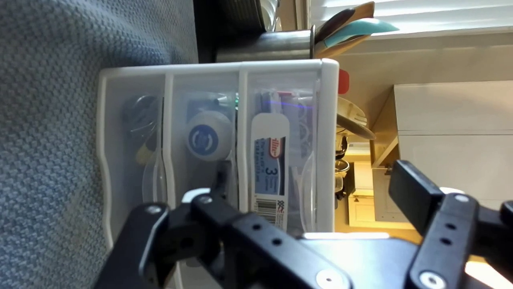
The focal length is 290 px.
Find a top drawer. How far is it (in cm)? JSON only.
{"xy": [444, 108], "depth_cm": 150.0}
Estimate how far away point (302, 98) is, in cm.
18.3
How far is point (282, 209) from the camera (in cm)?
18.9
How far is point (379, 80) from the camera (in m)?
1.53
